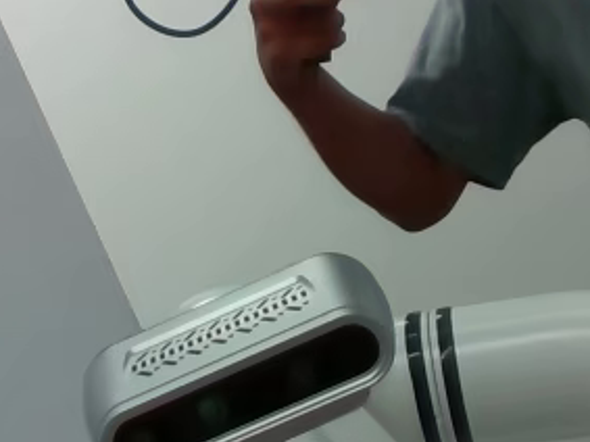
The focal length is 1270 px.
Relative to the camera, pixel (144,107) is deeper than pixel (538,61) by 128.4 cm.
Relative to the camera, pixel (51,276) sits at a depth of 81.0 cm.
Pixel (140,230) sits 233.3 cm from the camera.
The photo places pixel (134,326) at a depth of 81.3 cm.
